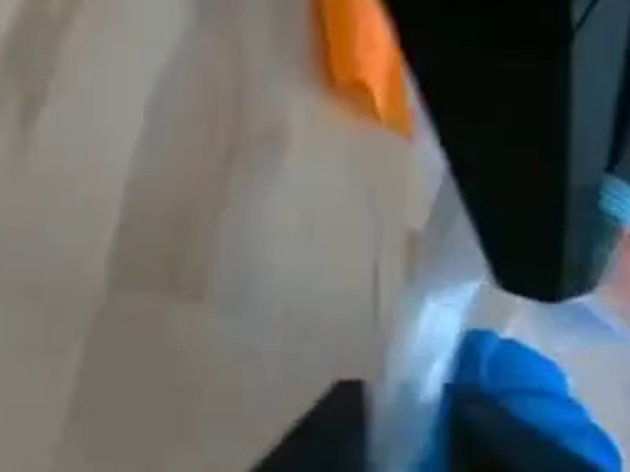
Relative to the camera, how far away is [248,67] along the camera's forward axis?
0.269m

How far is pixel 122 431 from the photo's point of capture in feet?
0.646

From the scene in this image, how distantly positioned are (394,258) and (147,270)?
0.080 metres

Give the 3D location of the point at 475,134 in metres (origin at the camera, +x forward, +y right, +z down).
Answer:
(0.099, 0.020, -0.012)

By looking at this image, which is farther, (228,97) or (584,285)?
(228,97)

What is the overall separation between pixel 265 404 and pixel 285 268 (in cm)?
4.3

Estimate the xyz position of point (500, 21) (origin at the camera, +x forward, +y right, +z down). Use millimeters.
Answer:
(90, 21, -24)

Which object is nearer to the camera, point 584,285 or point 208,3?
point 584,285

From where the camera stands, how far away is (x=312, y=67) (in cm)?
28.0

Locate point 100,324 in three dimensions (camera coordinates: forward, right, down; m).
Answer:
(0.207, -0.055, 0.023)

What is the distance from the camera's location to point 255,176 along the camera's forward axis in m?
0.249

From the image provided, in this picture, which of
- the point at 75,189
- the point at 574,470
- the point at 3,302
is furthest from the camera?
the point at 75,189

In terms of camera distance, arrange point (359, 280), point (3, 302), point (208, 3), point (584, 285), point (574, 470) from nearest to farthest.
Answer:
point (574, 470) < point (584, 285) < point (3, 302) < point (359, 280) < point (208, 3)

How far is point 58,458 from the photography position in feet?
0.617

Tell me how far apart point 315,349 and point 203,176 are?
6.2cm

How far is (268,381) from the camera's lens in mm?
219

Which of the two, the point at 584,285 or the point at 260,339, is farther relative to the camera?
the point at 260,339

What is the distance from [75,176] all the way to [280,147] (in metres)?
0.066

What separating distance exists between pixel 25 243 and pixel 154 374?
48 millimetres

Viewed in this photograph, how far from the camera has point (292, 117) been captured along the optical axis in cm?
26.6

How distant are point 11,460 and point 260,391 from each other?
6.5 cm

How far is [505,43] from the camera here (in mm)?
90

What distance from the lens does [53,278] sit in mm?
208
